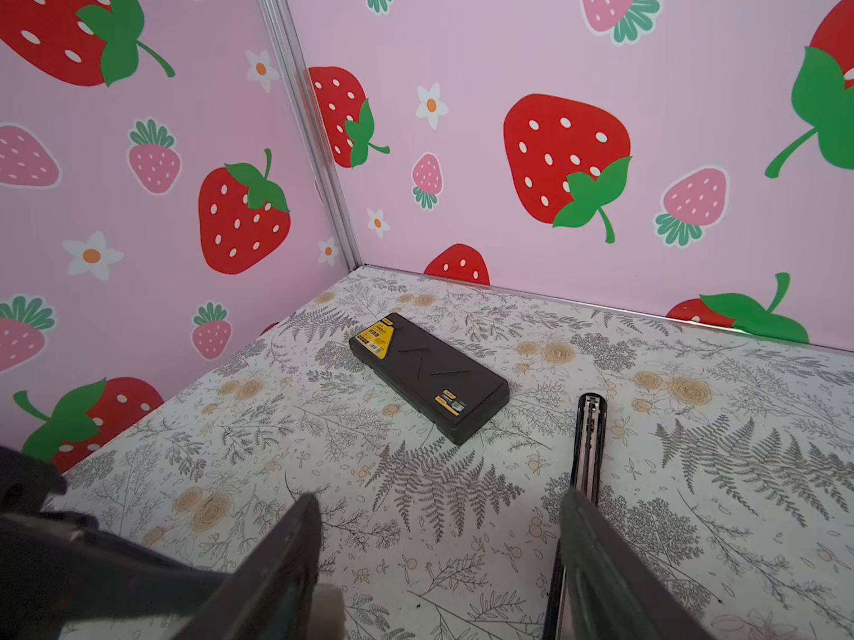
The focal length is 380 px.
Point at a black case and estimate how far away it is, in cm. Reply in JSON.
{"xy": [449, 387], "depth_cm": 44.3}
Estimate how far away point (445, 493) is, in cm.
36.4
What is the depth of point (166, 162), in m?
0.57
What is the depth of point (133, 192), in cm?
54.8
